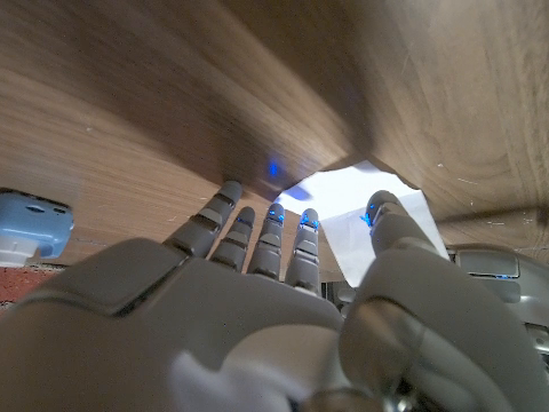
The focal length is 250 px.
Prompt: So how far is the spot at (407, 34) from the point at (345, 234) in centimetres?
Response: ~18.1 centimeters

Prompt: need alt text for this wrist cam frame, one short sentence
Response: A grey robotic hand reaches toward a white sheet-like item on a wooden surface.

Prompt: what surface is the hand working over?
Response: a brown wood-grain tabletop

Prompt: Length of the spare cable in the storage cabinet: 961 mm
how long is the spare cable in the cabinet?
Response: The spare cable is 961 mm long.

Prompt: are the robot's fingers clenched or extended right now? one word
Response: Extended

